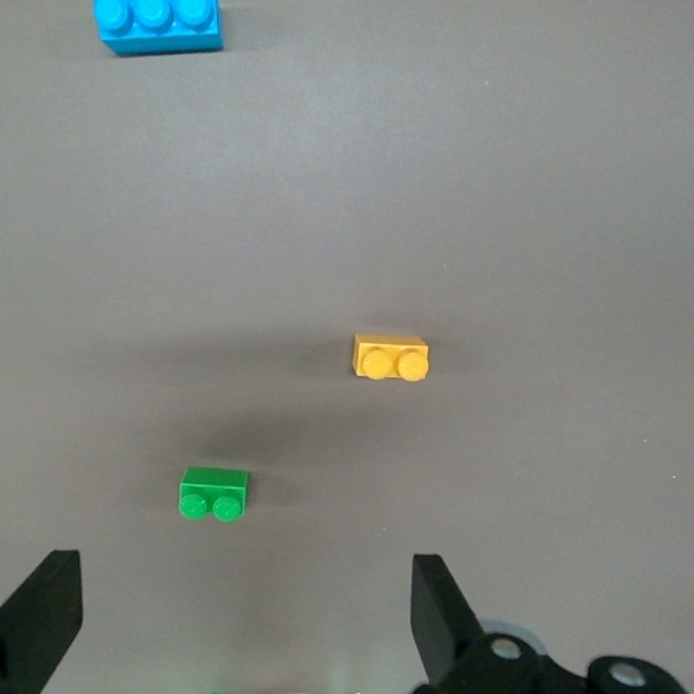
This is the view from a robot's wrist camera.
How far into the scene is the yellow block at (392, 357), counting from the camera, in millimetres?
492 mm.

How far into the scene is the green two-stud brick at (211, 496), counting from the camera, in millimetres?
531 mm.

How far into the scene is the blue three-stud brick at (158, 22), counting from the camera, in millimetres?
425 mm.

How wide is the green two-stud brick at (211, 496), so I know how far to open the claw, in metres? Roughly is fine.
0.05 m.

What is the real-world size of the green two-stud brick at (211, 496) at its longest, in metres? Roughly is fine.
0.07 m.

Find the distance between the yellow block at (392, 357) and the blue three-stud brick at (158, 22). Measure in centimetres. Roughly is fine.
33 cm.

